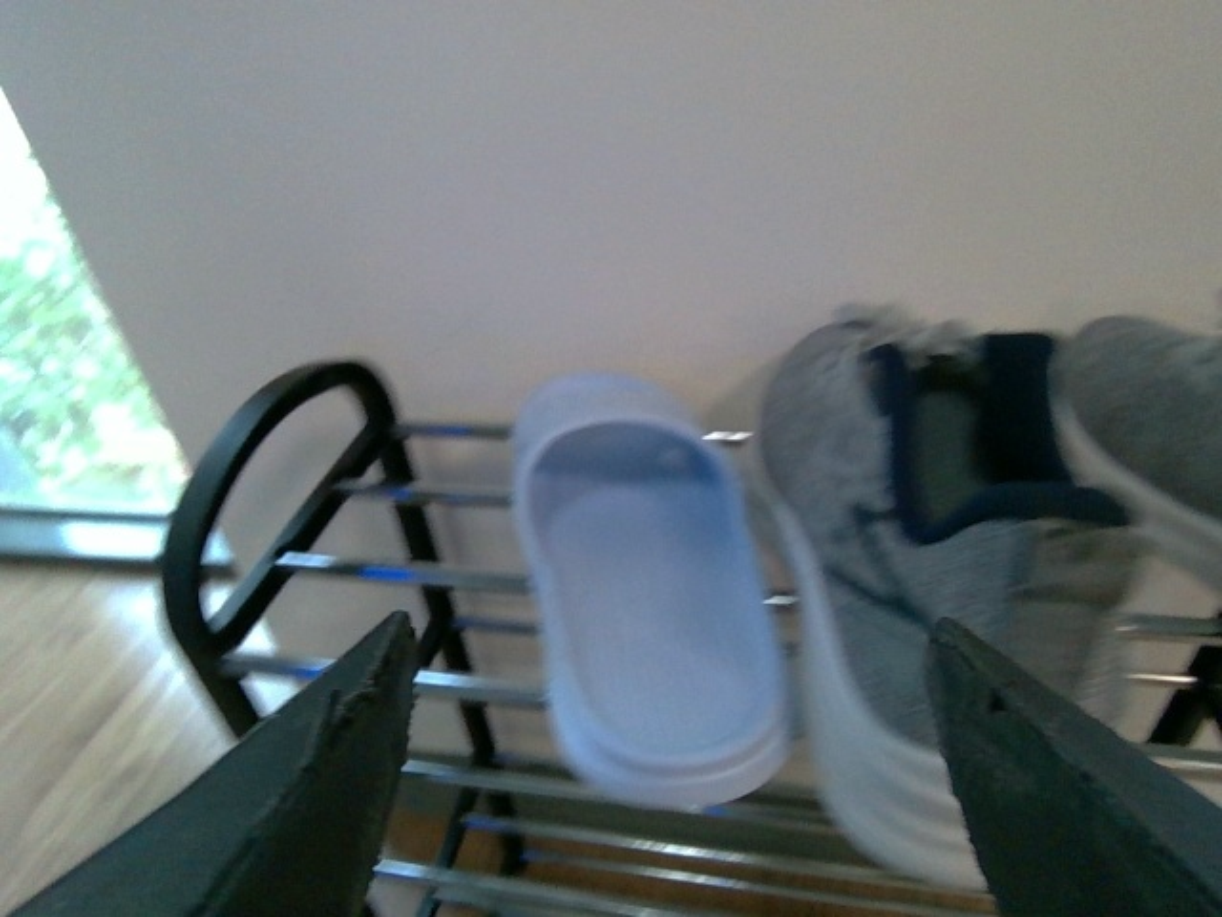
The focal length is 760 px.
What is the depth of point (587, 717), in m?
0.24
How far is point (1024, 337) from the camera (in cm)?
24.4
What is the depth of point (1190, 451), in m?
0.29
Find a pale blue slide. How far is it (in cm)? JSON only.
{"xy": [669, 711], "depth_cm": 24.7}
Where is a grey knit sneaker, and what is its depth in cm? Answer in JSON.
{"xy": [1135, 381], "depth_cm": 32.0}
